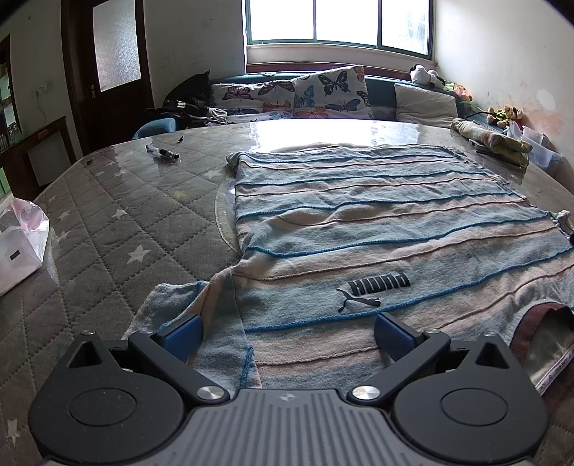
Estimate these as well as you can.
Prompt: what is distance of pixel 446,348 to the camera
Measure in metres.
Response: ~0.075 metres.

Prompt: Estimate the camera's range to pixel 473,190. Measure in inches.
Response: ~11.5 inches.

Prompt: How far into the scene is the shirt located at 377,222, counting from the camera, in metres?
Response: ~0.244 metres.

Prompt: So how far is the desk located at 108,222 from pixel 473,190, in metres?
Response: ~0.466 metres.

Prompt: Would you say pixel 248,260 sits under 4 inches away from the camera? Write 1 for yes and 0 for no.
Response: 0

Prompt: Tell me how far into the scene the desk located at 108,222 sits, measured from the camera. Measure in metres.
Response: ~0.255 metres.

